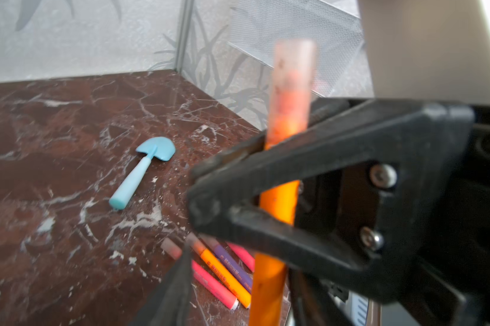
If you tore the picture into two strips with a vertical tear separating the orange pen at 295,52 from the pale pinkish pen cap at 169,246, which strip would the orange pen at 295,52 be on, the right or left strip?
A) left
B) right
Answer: B)
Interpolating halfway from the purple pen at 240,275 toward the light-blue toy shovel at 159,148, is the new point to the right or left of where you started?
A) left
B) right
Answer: A)
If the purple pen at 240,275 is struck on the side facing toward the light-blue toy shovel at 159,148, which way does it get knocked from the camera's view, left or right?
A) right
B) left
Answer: A)
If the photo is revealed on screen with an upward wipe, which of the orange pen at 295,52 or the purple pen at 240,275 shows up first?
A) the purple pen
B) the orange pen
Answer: A)
